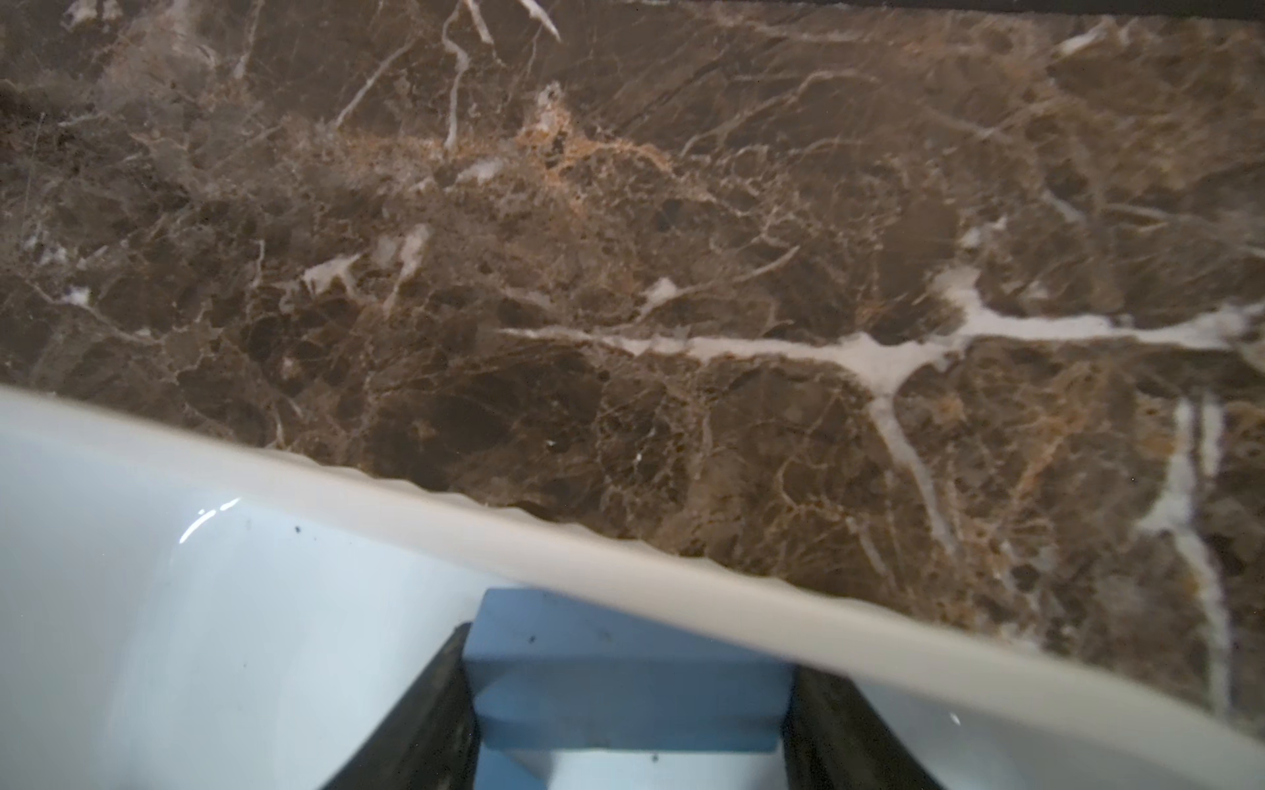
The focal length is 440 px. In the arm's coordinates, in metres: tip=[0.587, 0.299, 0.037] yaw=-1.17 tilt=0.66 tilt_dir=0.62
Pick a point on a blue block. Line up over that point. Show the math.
Blue block: at (626, 656)
Where the gripper would land: (632, 644)
Offset right in the image ≈ 0.002 m
Offset up in the image ≈ 0.005 m, after correcting for the viewing angle (in raw pixels, the point is below the landing spot)
Image right, in the arm's axes = (cos(yaw), sin(yaw)) = (cos(-1.17), sin(-1.17)) = (0.390, -0.921)
Image up, in the arm's axes = (-sin(yaw), cos(yaw)) = (0.921, 0.390)
Move = offset right × image right + offset up × image up = 0.002 × (0.390, -0.921) + 0.005 × (0.921, 0.390) = (0.005, 0.000) m
New position = tip + move = (0.587, 0.299) + (0.005, 0.000) = (0.592, 0.299) m
Distance to move = √(0.005² + 0.000²) = 0.005 m
Lined up before moving (within 0.02 m)? 0.005 < 0.02, so yes
